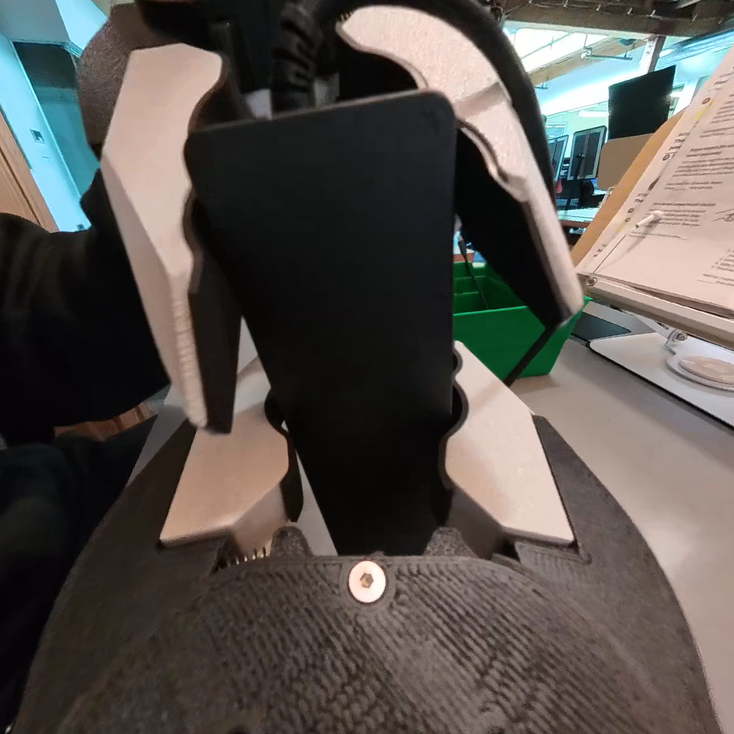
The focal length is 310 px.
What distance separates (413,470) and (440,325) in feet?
0.158

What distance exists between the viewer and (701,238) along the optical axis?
31.0cm

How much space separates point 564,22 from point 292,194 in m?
7.415

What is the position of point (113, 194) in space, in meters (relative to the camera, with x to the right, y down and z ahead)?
(-0.052, -0.035, 0.063)

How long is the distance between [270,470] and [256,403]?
0.087 feet

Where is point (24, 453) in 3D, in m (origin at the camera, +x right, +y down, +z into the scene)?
(-0.330, 0.083, 0.297)

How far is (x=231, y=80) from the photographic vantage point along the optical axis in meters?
0.076

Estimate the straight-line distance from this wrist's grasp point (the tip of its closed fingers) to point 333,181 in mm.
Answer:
99

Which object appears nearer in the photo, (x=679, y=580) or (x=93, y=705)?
(x=93, y=705)

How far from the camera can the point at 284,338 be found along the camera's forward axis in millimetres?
72

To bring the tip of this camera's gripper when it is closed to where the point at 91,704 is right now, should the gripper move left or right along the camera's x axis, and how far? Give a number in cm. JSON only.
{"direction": "left", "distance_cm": 3.4}

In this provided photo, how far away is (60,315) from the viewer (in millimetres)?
220

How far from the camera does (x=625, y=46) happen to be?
497.5cm

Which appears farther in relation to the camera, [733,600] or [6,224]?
[6,224]

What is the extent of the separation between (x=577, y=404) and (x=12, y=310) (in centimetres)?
51.2

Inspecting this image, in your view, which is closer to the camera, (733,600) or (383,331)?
(383,331)

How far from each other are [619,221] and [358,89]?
1.498ft

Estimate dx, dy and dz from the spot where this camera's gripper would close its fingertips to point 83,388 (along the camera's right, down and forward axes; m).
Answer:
(-0.234, 0.032, 0.101)

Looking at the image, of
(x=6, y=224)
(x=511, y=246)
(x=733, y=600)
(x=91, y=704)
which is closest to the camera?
(x=91, y=704)

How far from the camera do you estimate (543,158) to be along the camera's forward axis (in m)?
0.065

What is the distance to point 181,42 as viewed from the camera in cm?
8.7

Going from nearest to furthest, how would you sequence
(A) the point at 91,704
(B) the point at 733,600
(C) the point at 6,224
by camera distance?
(A) the point at 91,704, (B) the point at 733,600, (C) the point at 6,224

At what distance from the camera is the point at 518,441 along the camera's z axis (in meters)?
0.080

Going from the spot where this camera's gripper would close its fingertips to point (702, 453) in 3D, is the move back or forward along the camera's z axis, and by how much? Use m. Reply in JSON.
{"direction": "forward", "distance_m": 0.126}

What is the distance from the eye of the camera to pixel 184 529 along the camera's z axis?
6.1cm

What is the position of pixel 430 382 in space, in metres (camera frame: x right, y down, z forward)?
(0.016, 0.004, 0.080)

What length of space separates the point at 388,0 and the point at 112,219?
0.195 metres
